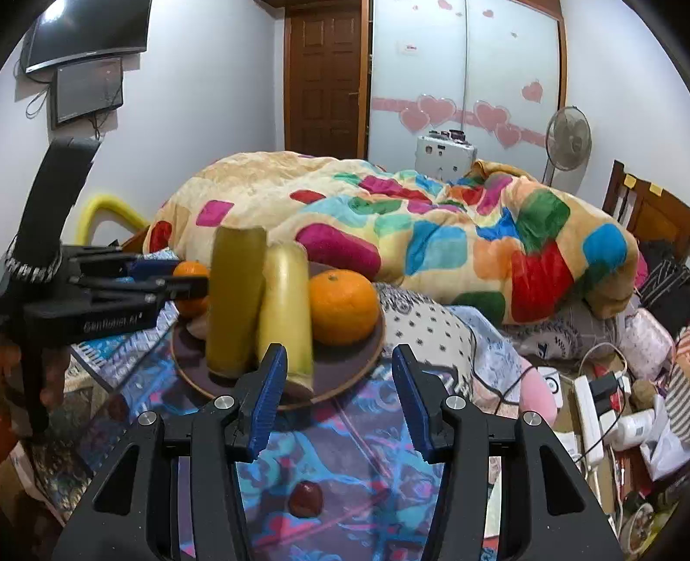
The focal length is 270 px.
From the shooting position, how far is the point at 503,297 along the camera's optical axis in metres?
0.42

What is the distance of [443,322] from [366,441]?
148mm

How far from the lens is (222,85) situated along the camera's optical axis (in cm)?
148.5

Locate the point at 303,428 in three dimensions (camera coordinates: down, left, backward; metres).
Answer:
(0.102, 0.028, -0.165)

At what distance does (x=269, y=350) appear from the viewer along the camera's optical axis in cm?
10.9

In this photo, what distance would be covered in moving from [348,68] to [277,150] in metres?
1.16

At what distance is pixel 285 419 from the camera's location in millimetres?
169

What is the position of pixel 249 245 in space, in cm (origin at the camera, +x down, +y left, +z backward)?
(-2.1, 5.7, -15.5)

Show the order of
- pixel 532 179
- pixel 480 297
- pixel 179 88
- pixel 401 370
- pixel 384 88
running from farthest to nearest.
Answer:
pixel 384 88 → pixel 179 88 → pixel 532 179 → pixel 480 297 → pixel 401 370

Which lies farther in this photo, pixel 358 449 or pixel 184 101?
pixel 184 101

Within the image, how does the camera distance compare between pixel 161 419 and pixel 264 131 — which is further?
pixel 264 131

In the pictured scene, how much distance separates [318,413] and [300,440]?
0.03 meters

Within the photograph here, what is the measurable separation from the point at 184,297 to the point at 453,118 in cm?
202.8

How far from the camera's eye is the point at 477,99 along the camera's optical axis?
4.645ft

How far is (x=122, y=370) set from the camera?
0.18 meters

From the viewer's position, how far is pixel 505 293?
416 millimetres

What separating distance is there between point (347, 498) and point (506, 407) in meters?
0.32

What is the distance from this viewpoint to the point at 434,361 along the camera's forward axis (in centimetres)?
21.3

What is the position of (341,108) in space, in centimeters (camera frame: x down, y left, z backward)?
(-165.5, 1.8, -220.7)

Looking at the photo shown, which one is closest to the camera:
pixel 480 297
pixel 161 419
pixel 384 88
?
pixel 161 419

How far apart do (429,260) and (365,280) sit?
29.6 cm

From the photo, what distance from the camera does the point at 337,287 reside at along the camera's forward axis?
20.6cm
